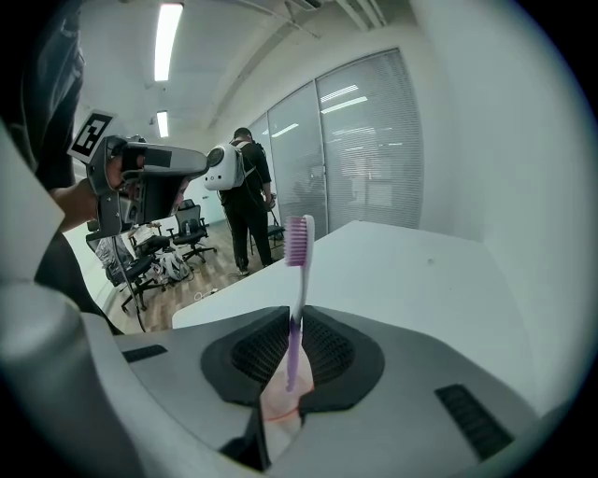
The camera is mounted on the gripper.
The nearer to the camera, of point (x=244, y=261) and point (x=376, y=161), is point (x=376, y=161).
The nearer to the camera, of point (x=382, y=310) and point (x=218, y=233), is point (x=382, y=310).
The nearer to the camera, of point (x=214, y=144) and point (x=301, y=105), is point (x=301, y=105).
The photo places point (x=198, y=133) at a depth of 356 cm.
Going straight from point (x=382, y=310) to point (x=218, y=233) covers 398 cm.
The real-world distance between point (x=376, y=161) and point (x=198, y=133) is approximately 545 cm.
